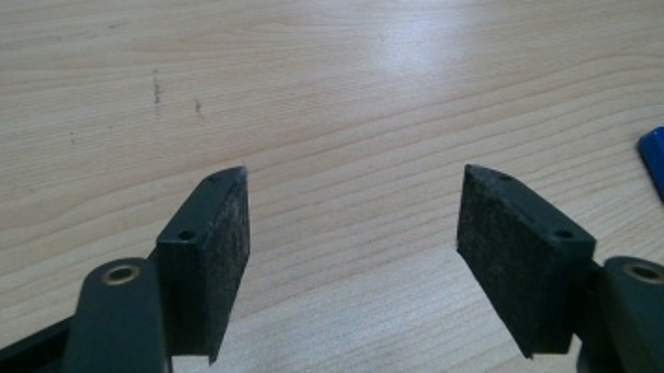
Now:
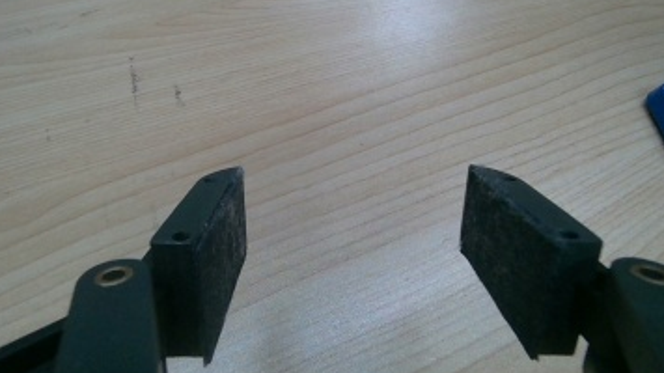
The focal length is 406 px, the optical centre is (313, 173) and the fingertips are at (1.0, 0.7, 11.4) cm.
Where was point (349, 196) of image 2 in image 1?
[357, 215]
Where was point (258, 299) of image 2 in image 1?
[265, 306]
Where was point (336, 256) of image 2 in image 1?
[342, 270]
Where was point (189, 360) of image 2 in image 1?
[195, 360]
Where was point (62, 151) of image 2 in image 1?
[86, 154]
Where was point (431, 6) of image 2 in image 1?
[441, 41]
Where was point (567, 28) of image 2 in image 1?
[567, 71]
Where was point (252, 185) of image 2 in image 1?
[265, 198]
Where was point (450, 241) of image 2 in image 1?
[450, 263]
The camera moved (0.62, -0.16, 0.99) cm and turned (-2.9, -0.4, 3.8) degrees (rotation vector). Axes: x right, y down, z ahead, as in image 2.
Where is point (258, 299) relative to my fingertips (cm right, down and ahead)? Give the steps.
In image 1: (265, 306)
Lens distortion: small
Without the rotation = (265, 306) rotated by (2.9, 0.4, -3.8) degrees = (277, 286)
Disparity in x = 277 - 258 = 19 px
Pixels from centre = 277 - 313 = -36 px
Depth = (focal length * move right - pixels from centre * move ahead) / disparity = (406 * 0.62 - (-36) * 0.99) / 19 = (251.72 - (-35.64)) / 19 = 287.36 / 19 = 15.1 cm
Right of the camera = (x - centre x) * depth / focal length = (258 - 313) * 15.1 / 406 = -2.0 cm
Down from the camera = (y - centre y) * depth / focal length = (299 - 173) * 15.1 / 406 = 4.7 cm
From the fingertips = (right, down, depth) - fingertips = (-2.0, 4.7, 15.1) - (1.0, 0.7, 11.4) = (-3.0, 4.0, 3.7) cm
Is that point where the fingertips would close? no
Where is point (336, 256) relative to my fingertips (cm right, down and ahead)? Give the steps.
In image 1: (342, 270)
Lens distortion: small
Without the rotation = (342, 270) rotated by (2.9, 0.4, -3.8) degrees = (350, 246)
Disparity in x = 350 - 336 = 14 px
Pixels from centre = 350 - 313 = 37 px
Depth = (focal length * move right - pixels from centre * move ahead) / disparity = (406 * 0.62 - 37 * 0.99) / 14 = (251.72 - 36.63) / 14 = 215.09 / 14 = 15.4 cm
Right of the camera = (x - centre x) * depth / focal length = (336 - 313) * 15.4 / 406 = 0.9 cm
Down from the camera = (y - centre y) * depth / focal length = (256 - 173) * 15.4 / 406 = 3.1 cm
From the fingertips = (right, down, depth) - fingertips = (0.9, 3.1, 15.4) - (1.0, 0.7, 11.4) = (-0.1, 2.4, 4.0) cm
Is that point where the fingertips would close? no
